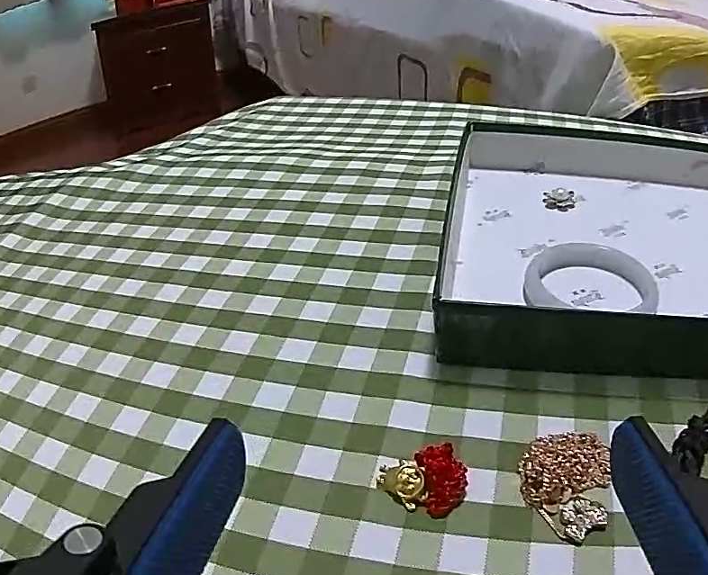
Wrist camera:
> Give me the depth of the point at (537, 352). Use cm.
21.8 centimetres
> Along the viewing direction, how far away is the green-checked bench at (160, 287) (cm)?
29.7 centimetres
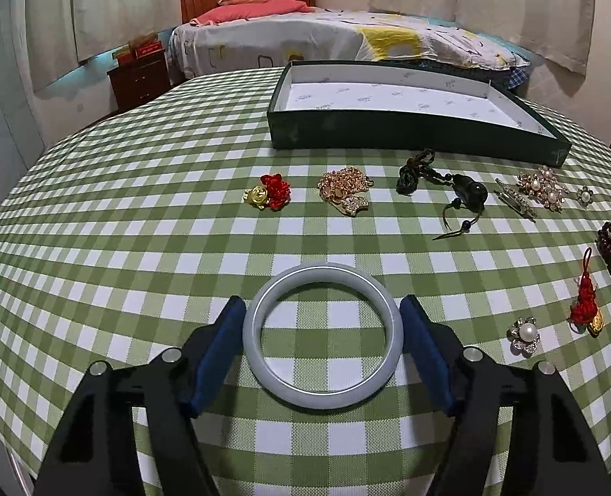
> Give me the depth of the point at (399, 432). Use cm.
8.6 centimetres
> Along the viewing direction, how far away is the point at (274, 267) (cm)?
14.3 centimetres
